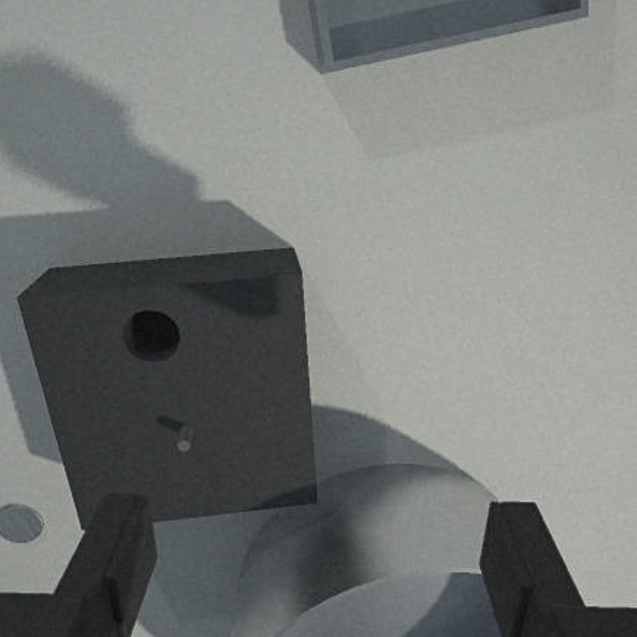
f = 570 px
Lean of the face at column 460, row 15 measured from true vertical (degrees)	90°
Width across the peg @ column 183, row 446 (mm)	5 mm
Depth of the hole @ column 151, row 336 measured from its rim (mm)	25 mm
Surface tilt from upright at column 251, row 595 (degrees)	3°
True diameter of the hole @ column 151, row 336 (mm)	21 mm
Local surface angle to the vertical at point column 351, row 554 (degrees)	1°
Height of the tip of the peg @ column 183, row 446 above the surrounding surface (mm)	11 mm
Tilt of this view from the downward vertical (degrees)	22°
